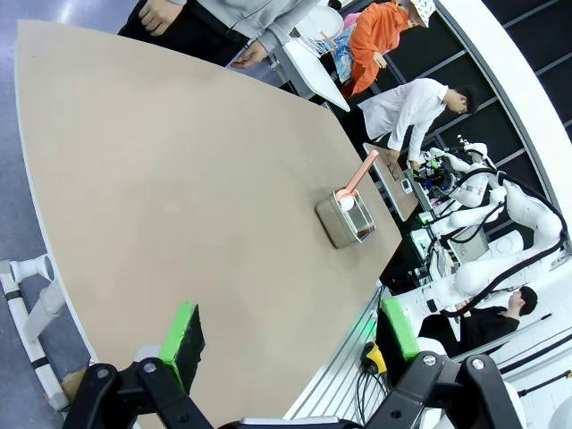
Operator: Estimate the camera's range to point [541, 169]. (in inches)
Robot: 135.5 in.
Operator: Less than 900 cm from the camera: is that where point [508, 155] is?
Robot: Yes.
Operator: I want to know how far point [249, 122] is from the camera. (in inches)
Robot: 24.7 in.
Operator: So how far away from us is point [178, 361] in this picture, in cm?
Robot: 10.6 cm.
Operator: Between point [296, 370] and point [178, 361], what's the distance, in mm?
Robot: 335 mm.
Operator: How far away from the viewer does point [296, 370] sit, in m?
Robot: 0.400 m.
